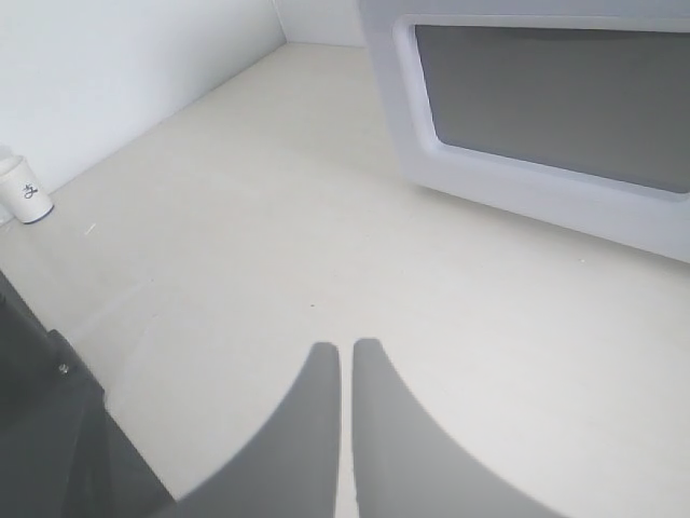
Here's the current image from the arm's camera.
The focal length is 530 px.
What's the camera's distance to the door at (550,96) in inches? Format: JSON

{"result_in": 16.3}

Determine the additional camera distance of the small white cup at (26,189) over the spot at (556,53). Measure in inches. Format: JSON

{"result_in": 16.0}

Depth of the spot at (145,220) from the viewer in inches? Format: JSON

{"result_in": 28.5}

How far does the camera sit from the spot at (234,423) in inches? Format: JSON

{"result_in": 17.3}

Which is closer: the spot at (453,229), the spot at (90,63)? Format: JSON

{"result": "spot at (453,229)"}

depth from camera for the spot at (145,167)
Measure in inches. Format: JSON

{"result_in": 33.4}

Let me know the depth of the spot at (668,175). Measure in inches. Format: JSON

{"result_in": 15.3}

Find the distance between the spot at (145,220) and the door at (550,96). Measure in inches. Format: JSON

{"result_in": 21.1}

